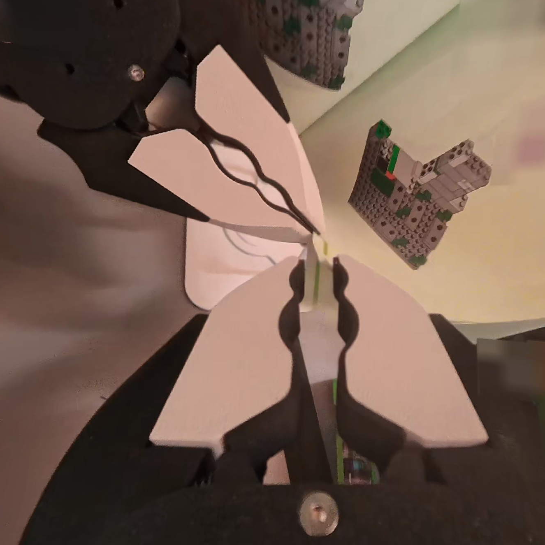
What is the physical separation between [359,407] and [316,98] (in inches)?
8.87

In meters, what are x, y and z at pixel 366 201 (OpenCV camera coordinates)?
(0.067, -0.049, 0.225)

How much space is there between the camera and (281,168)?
0.157 metres

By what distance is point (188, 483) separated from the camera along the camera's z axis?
5.8 cm

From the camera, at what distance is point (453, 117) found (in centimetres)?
18.6

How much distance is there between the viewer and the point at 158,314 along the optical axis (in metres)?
0.365

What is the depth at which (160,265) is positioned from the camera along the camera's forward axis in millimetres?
385

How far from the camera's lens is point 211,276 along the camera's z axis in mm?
395

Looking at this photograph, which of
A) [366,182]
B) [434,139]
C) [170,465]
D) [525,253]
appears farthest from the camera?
[366,182]

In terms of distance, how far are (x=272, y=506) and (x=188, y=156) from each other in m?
0.140

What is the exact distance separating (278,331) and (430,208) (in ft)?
0.504

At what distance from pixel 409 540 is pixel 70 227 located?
0.402 metres

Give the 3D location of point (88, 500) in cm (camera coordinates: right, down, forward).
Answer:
(-3.0, 3.8, 5.8)

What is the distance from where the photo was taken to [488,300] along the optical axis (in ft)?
0.563

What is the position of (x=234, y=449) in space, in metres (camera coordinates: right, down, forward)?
(-0.007, 0.034, 0.064)

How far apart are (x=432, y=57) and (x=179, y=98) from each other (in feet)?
0.497

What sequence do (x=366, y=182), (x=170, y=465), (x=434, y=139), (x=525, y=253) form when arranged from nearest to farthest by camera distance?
(x=170, y=465) → (x=525, y=253) → (x=434, y=139) → (x=366, y=182)

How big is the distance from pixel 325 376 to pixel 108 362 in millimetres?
230

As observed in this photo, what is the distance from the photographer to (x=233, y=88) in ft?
0.482

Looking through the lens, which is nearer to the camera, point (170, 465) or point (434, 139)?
point (170, 465)

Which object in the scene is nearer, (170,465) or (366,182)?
(170,465)

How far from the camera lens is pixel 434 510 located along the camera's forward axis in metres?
0.046
